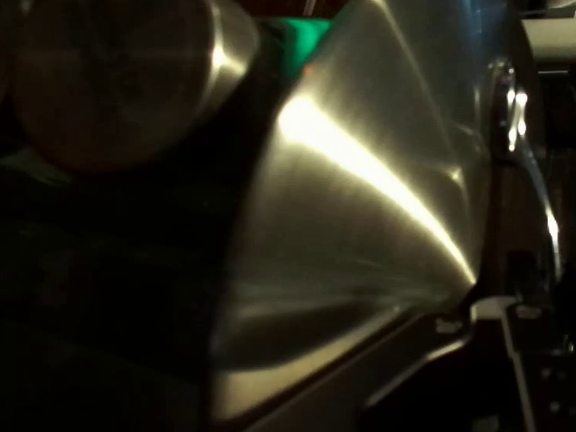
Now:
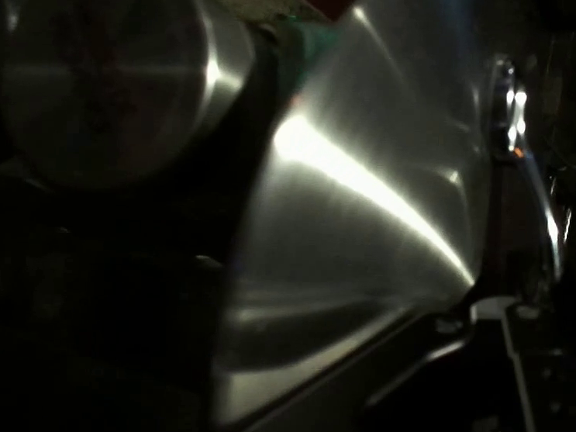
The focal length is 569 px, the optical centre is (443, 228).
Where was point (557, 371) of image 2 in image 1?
on the gripper
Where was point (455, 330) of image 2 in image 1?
on the gripper
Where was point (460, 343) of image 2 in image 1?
on the gripper
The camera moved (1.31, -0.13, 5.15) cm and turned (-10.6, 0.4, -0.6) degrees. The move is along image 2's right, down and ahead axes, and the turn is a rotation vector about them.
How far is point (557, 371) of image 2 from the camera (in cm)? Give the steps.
In image 1: it moves with the camera, so can't triangulate
Estimated depth ≈ 9.8 cm
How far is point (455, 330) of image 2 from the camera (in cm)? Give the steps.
In image 1: it moves with the camera, so can't triangulate
Estimated depth ≈ 11.8 cm
